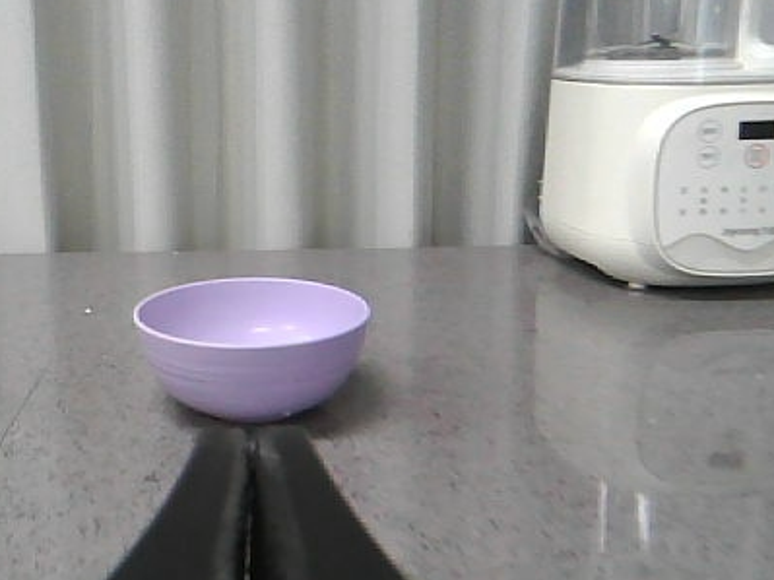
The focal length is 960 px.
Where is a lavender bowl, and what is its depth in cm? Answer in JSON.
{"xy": [249, 322], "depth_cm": 59.9}
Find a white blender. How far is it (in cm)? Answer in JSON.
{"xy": [693, 138], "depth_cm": 71.1}
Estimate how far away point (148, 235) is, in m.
0.952
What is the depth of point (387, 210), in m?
0.952
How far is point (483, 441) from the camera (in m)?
0.501
